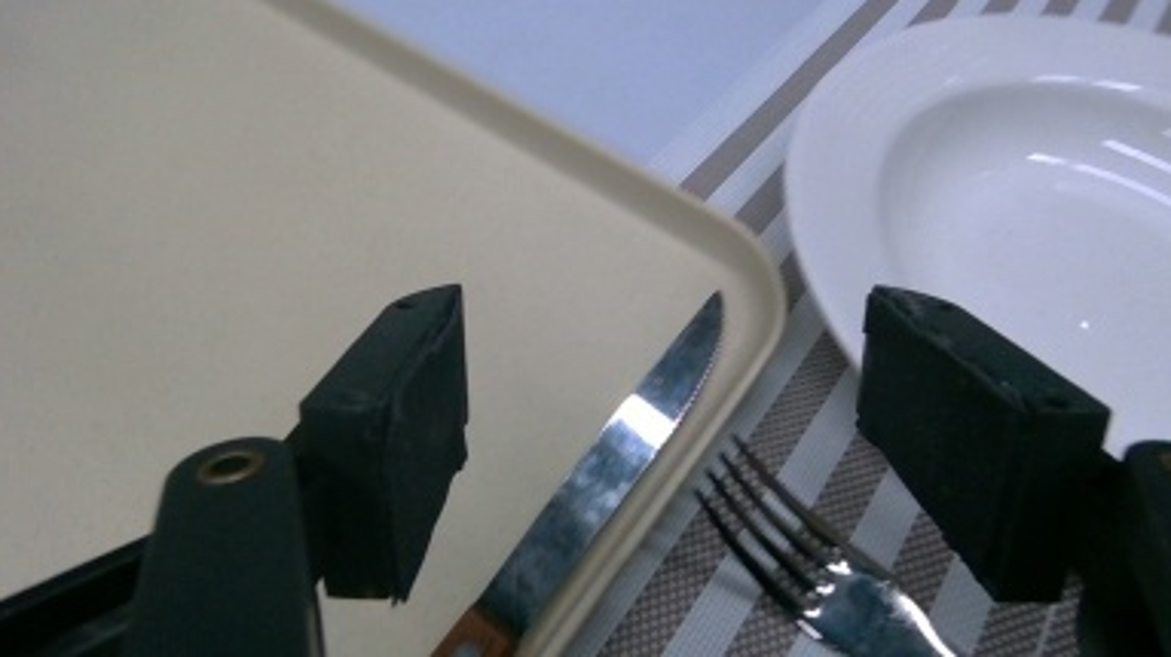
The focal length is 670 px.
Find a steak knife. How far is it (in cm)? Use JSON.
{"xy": [628, 444], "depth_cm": 16.9}
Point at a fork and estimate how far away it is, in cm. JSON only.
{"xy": [827, 585], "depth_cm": 15.5}
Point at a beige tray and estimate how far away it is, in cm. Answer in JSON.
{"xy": [243, 175], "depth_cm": 22.4}
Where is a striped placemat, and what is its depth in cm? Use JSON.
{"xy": [683, 606], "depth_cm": 15.3}
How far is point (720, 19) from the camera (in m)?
0.294
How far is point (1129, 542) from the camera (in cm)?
6.0
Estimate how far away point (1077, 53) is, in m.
0.235
